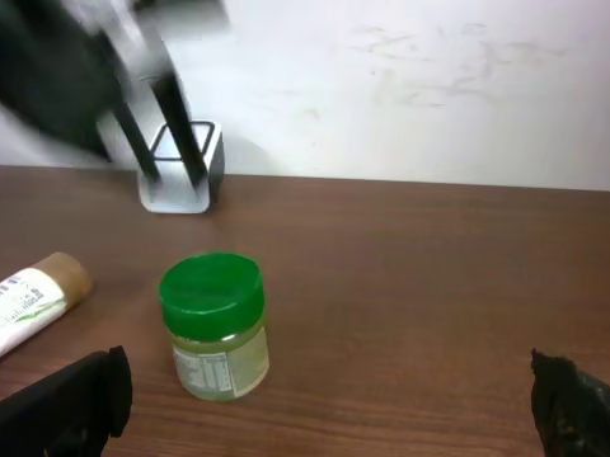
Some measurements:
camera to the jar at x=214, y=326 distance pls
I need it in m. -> That's 0.25 m.
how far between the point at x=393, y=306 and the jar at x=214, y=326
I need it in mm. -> About 183 mm apart.
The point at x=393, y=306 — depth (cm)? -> About 37 cm from the camera.
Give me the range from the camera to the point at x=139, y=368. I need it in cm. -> 32 cm.
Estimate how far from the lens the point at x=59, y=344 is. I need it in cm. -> Around 34 cm.
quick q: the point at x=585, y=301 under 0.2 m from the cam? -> Nope
